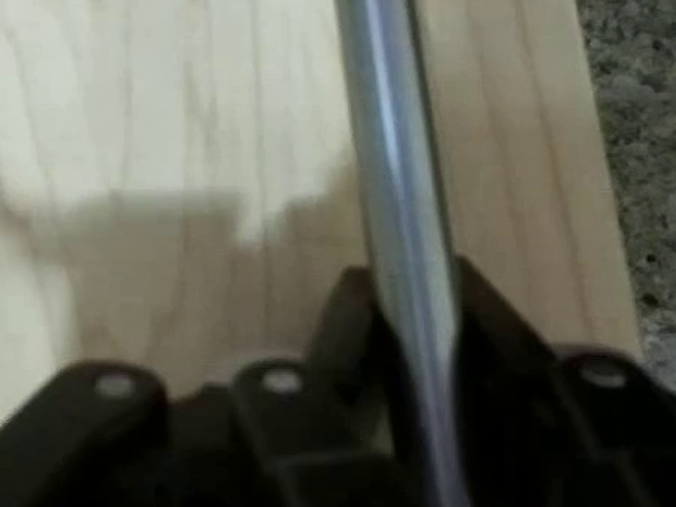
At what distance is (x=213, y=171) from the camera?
0.627 ft

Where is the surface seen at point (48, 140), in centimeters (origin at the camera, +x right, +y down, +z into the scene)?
(-5.0, -2.0, 18.6)

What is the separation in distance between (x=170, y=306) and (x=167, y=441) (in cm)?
7.0

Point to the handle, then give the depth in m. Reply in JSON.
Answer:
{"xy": [378, 30], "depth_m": 0.158}

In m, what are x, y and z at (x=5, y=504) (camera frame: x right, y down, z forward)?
(-0.031, 0.024, 0.101)

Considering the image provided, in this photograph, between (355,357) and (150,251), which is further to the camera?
(150,251)

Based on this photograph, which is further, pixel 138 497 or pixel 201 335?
pixel 201 335

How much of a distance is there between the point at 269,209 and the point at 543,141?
53 millimetres

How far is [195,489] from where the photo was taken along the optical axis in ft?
0.38

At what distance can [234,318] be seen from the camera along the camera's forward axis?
7.28 inches

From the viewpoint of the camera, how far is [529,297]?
0.20 meters

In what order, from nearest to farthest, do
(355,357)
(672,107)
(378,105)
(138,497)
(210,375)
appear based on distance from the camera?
(138,497), (355,357), (378,105), (210,375), (672,107)

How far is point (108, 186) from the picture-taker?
7.32 inches

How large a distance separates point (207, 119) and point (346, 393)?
8.1 centimetres

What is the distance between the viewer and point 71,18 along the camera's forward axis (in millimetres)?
192

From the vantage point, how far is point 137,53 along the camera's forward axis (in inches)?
7.62

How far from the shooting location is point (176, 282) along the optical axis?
0.605 feet

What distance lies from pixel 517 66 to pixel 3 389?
4.33 inches
